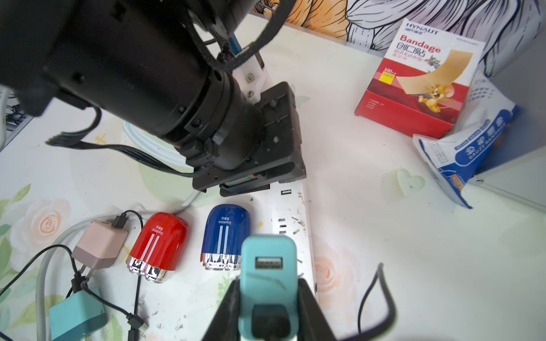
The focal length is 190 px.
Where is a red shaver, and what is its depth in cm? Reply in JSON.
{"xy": [158, 247], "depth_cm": 21.7}
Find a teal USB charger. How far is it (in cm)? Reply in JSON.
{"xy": [268, 284], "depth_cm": 7.4}
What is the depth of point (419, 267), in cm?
21.5
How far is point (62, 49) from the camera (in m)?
0.07
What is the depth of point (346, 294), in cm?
21.3
